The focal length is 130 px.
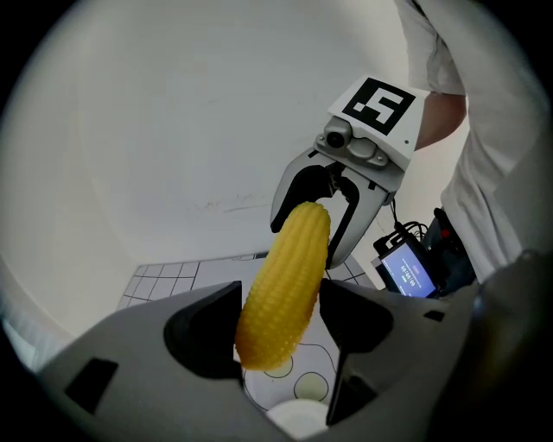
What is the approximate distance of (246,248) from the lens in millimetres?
308

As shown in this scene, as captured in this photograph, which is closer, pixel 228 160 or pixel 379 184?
pixel 379 184

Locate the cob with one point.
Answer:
(283, 289)

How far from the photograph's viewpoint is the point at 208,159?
0.658 feet

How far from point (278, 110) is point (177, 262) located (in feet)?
1.393

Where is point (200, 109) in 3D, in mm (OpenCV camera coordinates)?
(-128, -182, 157)

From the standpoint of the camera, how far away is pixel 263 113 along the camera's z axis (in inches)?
7.15

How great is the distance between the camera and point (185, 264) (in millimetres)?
291

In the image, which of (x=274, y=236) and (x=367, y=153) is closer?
(x=367, y=153)

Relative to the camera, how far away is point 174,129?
161 mm

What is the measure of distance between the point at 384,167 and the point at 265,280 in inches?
5.48

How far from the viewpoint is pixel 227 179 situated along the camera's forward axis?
22.4 centimetres

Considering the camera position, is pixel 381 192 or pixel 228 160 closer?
pixel 381 192

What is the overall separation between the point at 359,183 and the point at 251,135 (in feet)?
0.610

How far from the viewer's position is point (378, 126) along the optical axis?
78 millimetres

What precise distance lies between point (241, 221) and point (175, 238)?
17.0 centimetres

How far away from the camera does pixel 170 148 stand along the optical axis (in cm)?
17.5

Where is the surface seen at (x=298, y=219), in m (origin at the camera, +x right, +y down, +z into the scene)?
(0.017, 0.000, 0.106)
